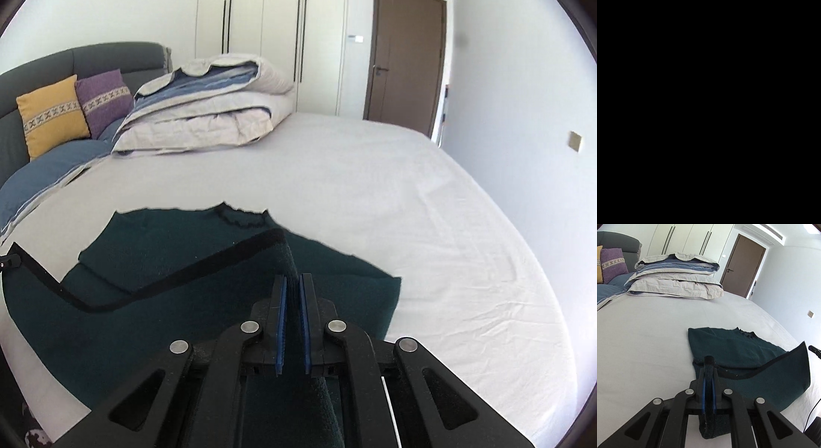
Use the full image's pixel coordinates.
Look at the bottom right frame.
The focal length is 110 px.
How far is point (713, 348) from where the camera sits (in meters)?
0.330

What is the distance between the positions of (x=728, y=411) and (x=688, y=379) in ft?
0.605

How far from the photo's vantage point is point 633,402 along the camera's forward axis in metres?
0.134

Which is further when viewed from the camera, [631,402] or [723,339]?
[723,339]

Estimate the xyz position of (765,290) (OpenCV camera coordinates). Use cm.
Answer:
(137.5, -114.7, 214.7)

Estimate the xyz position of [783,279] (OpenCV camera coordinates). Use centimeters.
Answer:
(157.7, -123.4, 158.9)

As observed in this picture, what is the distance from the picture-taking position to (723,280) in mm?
2509

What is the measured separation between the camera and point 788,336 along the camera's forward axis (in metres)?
0.771

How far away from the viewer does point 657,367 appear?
0.226 m

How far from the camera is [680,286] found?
2.221ft

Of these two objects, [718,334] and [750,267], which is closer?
[718,334]

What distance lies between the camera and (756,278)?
2420 mm

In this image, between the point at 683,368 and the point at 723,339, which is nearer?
the point at 683,368

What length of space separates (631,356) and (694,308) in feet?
1.477

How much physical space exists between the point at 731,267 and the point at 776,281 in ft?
3.926

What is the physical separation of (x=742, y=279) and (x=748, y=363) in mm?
2843

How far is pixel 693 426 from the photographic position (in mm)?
141
